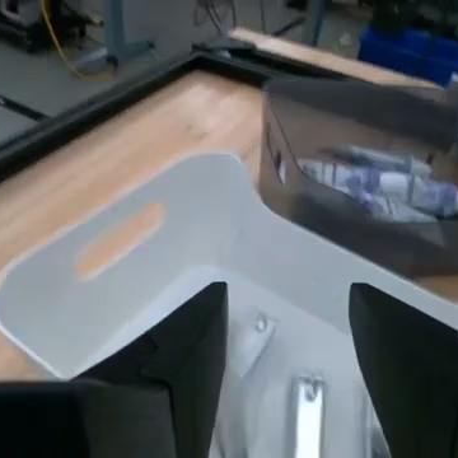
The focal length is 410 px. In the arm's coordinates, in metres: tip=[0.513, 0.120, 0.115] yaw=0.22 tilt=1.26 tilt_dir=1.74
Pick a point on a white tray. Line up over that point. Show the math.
White tray: pixel (70, 318)
Spot straight below the gripper: below the picture
Error right in the picture: about -0.081 m
Error up in the picture: about 0.044 m
Picture right, in the arm's axes = (cos(yaw), sin(yaw)) = (cos(0.22), sin(0.22)) = (0.976, 0.218)
Picture up, in the arm's axes = (-sin(yaw), cos(yaw)) = (-0.218, 0.976)
Move = error right * picture right + error up * picture up = -0.081 * (0.976, 0.218) + 0.044 * (-0.218, 0.976) = (-0.089, 0.025) m
Goal = tip + move = (0.513, 0.120) + (-0.089, 0.025) = (0.424, 0.145) m
Distance to move = sqrt((-0.089)^2 + 0.025^2) = 0.092 m
Lined up before the move (within 0.02 m)? 0.092 >= 0.02, so no
